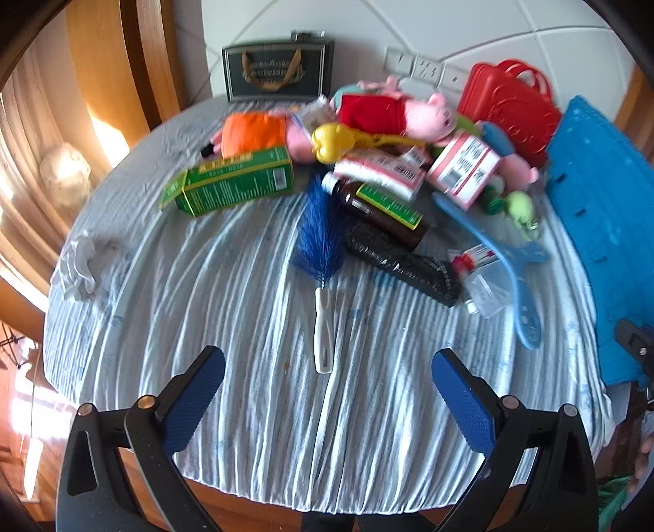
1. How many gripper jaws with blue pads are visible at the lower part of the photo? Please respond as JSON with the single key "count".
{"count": 2}
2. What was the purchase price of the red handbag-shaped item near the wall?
The photo cannot show its price.
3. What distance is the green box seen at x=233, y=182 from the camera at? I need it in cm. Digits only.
31.6
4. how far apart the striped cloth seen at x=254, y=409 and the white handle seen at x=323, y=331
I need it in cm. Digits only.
11.0
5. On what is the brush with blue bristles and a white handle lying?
On the striped cloth
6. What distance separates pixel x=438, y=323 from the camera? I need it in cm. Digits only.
27.4
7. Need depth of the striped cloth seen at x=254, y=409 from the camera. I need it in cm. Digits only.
21.5
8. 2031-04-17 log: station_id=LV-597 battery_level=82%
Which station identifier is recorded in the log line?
LV-597
